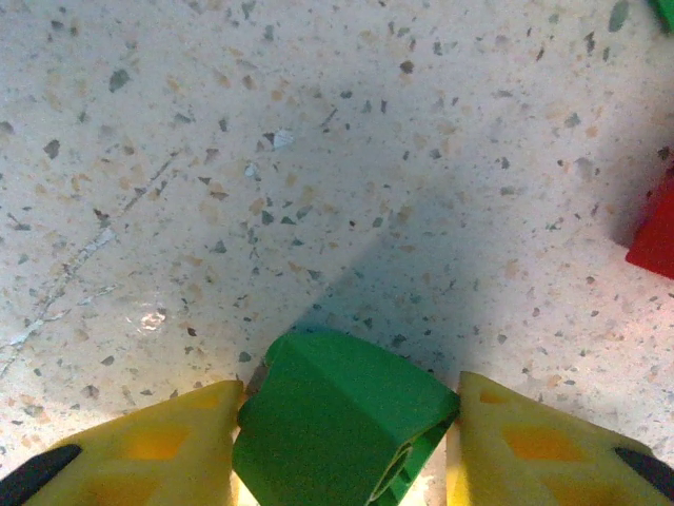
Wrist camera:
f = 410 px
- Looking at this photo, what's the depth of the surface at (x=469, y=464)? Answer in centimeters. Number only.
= 7.1
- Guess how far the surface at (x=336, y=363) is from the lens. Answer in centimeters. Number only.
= 8.1
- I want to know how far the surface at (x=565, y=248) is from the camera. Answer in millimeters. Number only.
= 89
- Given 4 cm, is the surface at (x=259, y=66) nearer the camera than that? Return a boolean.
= false
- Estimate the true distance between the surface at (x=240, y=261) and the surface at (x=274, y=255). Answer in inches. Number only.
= 0.3
